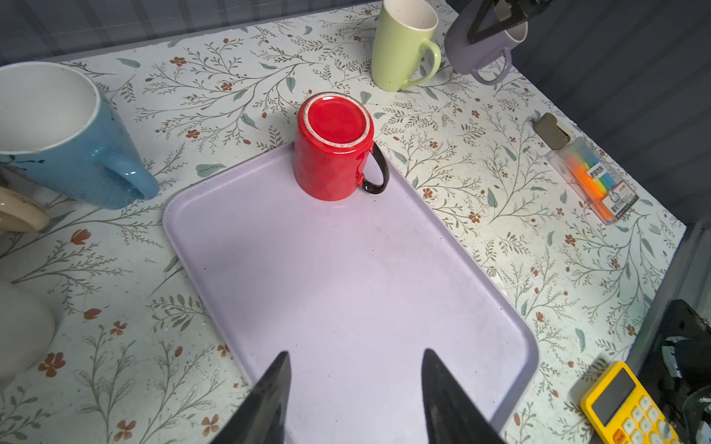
The camera is separated from point [380, 31] by 357 millimeters.
From the viewpoint of this photo, point [259, 244] is 276 millimeters away.
The distance between the lens and the purple mug at [475, 52] is 372 millimeters.
Point [607, 160] is farther from the camera than point [399, 138] by 93 millimeters.
As far as I can tell, point [470, 104] is 463 millimeters from the camera.
Between the purple mug at [475, 52] and point [470, 104], the distance is 103 millimeters.
Point [442, 69] has a depth from the camera of 489 millimeters.
